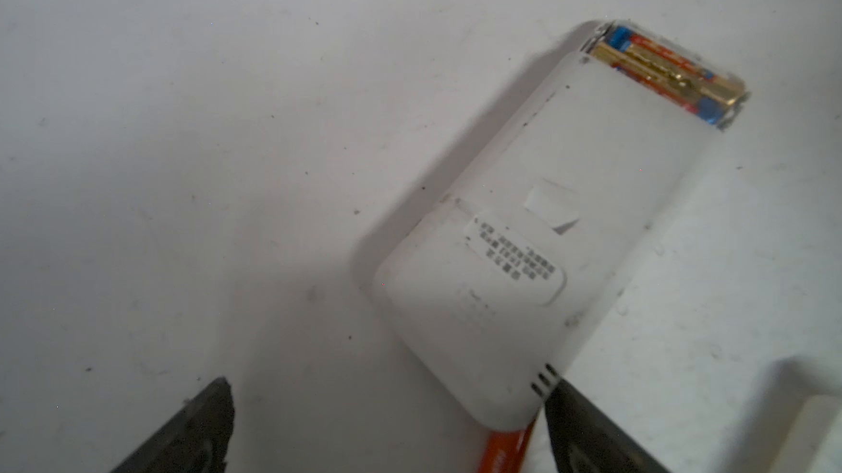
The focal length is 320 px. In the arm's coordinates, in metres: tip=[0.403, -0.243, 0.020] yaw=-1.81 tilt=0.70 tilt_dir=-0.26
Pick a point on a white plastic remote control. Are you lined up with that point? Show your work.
White plastic remote control: pixel (526, 236)
Where the gripper would land if it went straight down: (382, 385)
Gap right in the picture: about 0.041 m
Gap up in the picture: about 0.042 m
Picture right, in the arm's axes = (cos(yaw), sin(yaw)) = (cos(-1.81), sin(-1.81)) = (-0.237, -0.972)
Picture up, in the arm's axes = (-sin(yaw), cos(yaw)) = (0.972, -0.237)
Move = gap right * picture right + gap up * picture up = 0.041 * (-0.237, -0.972) + 0.042 * (0.972, -0.237) = (0.031, -0.050) m
Target = tip + move = (0.403, -0.243) + (0.031, -0.050) = (0.434, -0.293) m
Distance to move = sqrt(0.031^2 + (-0.050)^2) = 0.059 m
Lined up (within 0.02 m)? 0.059 >= 0.02, so no
